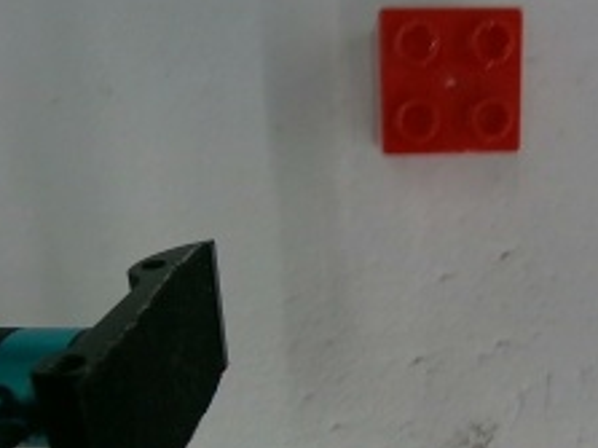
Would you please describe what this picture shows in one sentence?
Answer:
A red toy brick with four round studs lies on a pale, slightly marked surface, with a dark gripper part and a bit of teal at the lower left.
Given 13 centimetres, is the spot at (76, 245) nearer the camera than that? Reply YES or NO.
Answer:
NO
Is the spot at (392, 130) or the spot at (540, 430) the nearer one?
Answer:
the spot at (392, 130)
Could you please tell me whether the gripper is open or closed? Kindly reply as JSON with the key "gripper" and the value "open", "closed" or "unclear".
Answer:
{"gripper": "unclear"}
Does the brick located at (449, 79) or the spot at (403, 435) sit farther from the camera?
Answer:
the spot at (403, 435)
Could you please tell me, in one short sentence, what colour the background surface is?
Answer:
The surface is a pale greyish white.
